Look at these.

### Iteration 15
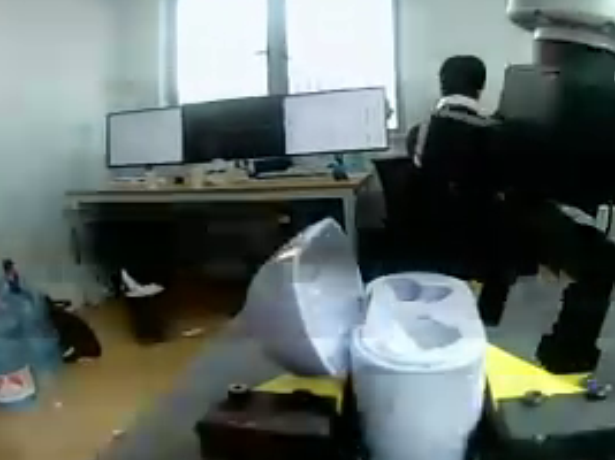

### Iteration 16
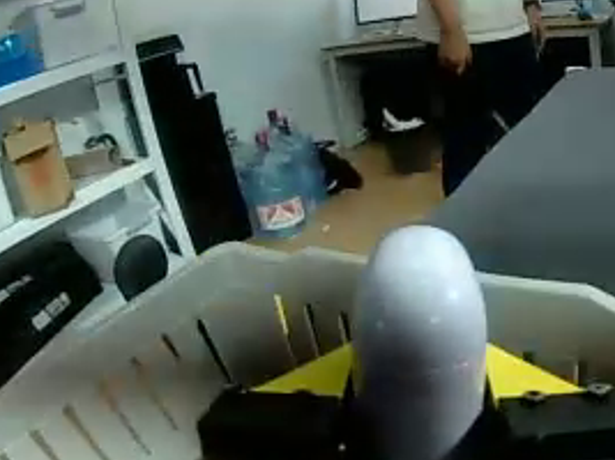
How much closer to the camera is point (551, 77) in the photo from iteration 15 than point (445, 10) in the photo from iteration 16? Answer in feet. 2.9
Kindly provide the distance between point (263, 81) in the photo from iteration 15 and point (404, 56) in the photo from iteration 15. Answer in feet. 3.1
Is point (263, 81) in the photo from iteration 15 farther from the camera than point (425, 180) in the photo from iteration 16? yes
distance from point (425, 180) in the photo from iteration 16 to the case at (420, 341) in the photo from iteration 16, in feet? 8.0
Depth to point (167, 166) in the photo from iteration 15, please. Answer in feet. 9.2
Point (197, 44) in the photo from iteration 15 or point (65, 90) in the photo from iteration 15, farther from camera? point (197, 44) in the photo from iteration 15
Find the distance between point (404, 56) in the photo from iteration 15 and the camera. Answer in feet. 9.0
